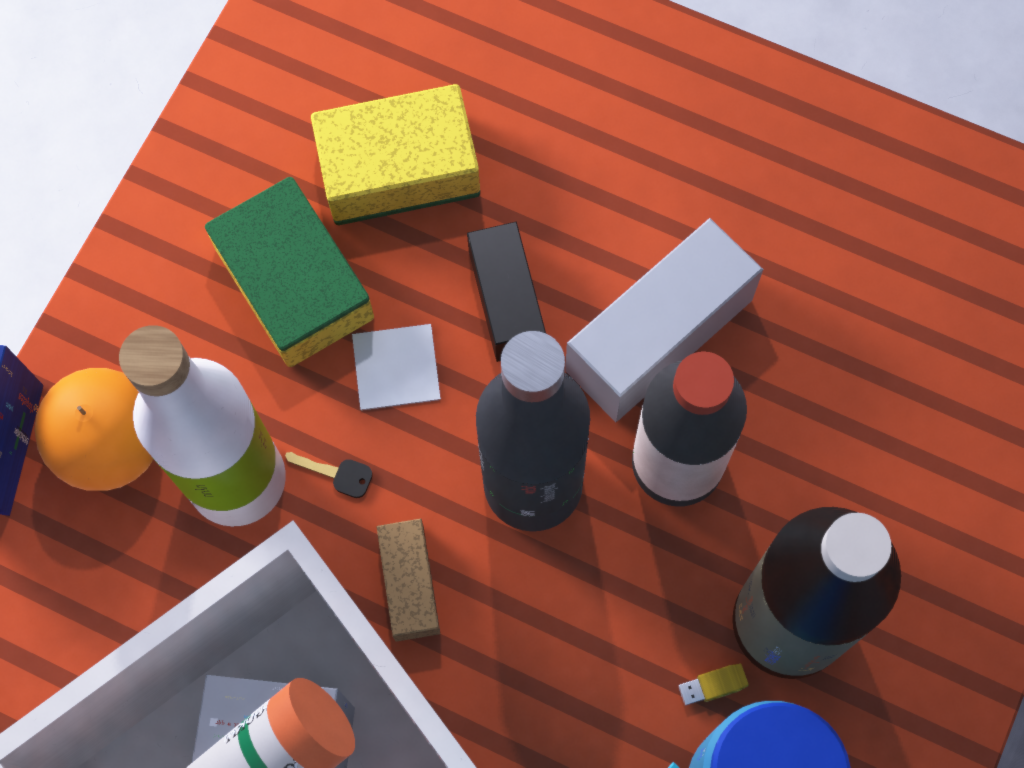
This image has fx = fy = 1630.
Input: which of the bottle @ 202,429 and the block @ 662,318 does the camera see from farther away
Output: The block is deeper.
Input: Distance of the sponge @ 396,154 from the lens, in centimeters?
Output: The camera is 100.8cm from the sponge @ 396,154.
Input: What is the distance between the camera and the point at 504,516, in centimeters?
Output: I'd say 96.2cm.
